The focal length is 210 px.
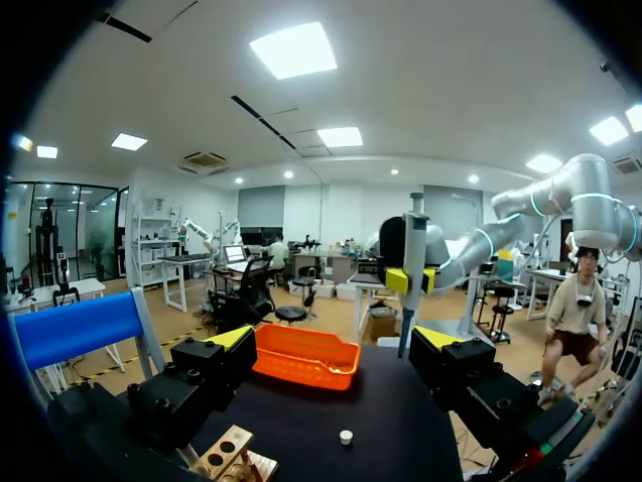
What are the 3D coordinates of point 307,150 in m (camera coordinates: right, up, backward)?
(-0.245, 1.614, -3.582)

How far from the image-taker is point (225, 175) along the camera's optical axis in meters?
4.47

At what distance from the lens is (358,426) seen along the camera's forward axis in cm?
29.5

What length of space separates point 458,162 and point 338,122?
2.37 metres

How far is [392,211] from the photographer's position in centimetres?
500.2

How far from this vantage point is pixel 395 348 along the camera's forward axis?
61.6cm

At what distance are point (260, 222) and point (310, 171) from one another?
216.7 cm

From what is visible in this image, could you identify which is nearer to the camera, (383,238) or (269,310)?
(383,238)

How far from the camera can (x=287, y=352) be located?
58.2 cm

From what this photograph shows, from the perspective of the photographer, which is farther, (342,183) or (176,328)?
(342,183)

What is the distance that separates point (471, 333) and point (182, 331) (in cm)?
332.5

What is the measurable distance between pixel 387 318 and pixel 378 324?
114 mm

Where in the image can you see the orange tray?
(306,356)

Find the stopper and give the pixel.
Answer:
(346, 436)

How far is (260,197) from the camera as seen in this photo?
19.046 ft

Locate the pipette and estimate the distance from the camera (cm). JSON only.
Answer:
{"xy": [412, 271], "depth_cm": 23.2}

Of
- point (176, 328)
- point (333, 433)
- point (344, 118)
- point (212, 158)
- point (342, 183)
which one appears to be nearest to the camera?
point (333, 433)

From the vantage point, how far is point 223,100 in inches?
72.15

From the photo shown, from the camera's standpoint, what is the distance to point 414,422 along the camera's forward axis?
282 millimetres

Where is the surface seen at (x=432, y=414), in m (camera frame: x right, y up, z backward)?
(0.231, -0.365, -0.290)
